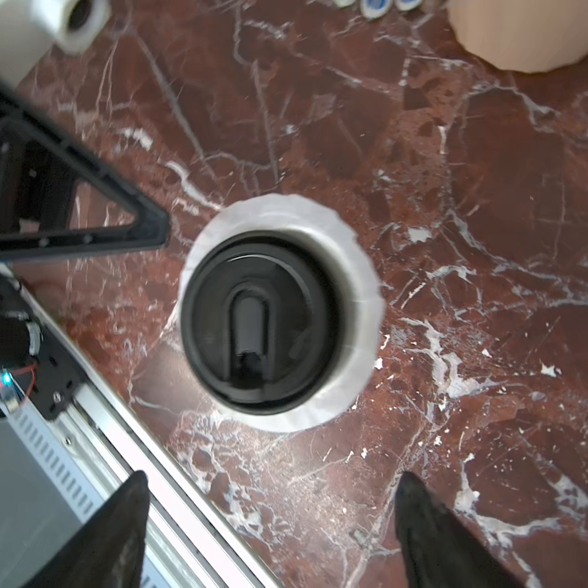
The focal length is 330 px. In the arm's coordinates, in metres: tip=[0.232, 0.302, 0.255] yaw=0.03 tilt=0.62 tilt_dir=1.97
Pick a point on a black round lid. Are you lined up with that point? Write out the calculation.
Black round lid: pixel (258, 321)
Where the gripper would land, going straight down: (309, 421)
Gap right in the picture ≈ -0.022 m
Gap up in the picture ≈ 0.046 m
Picture right, in the arm's axes = (cos(yaw), sin(yaw)) = (cos(0.03), sin(0.03)) = (1.000, 0.030)
Picture up, in the arm's axes = (-sin(yaw), cos(yaw)) = (-0.030, 1.000)
Move = gap right × picture right + gap up × picture up = -0.022 × (1.000, 0.030) + 0.046 × (-0.030, 1.000) = (-0.023, 0.045) m
Goal = tip + move = (0.232, 0.302) + (-0.023, 0.045) = (0.209, 0.347) m
Length of the move = √((-0.023)² + 0.045²) = 0.051 m
Lined up (within 0.02 m)? 0.051 ≥ 0.02, so no
